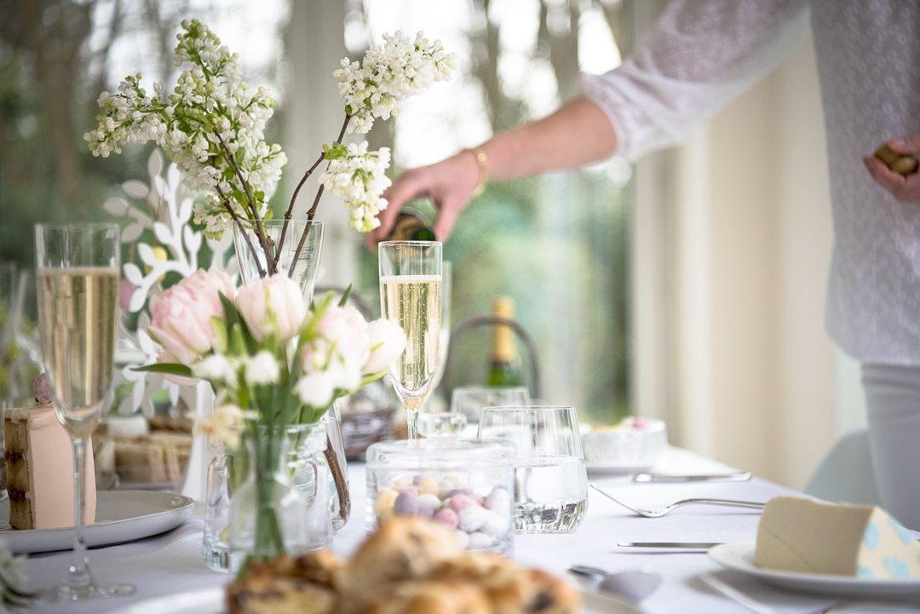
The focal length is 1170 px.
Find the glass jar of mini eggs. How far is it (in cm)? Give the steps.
Pixel: (447, 486)
Edges: (368, 467), (514, 502)
Size in the image = √((514 - 368)² + (502 - 467)²) = 150 px
Real size ≈ 9.9 cm
Depth = focal length · real size / size in the image = 1170 · 9.9 / 150 = 77.2 cm
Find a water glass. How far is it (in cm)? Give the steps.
Pixel: (543, 465)
Edges: (522, 406), (565, 532)
Size in the image = √((565 - 522)² + (532 - 406)²) = 133 px
Real size ≈ 10.1 cm
Depth = focal length · real size / size in the image = 1170 · 10.1 / 133 = 88.8 cm
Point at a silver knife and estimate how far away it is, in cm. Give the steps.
Pixel: (692, 477)
Edges: (632, 478), (750, 477)
Size in the image = √((750 - 632)² + (478 - 477)²) = 118 px
Real size ≈ 11.5 cm
Depth = focal length · real size / size in the image = 1170 · 11.5 / 118 = 114.0 cm
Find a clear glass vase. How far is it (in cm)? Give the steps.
Pixel: (282, 495)
Edges: (263, 559), (303, 425)
Size in the image = √((303 - 263)² + (559 - 425)²) = 140 px
Real size ≈ 8.8 cm
Depth = focal length · real size / size in the image = 1170 · 8.8 / 140 = 73.5 cm
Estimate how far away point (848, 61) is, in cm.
124.4
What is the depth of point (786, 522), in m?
0.742
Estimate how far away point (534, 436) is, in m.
0.891
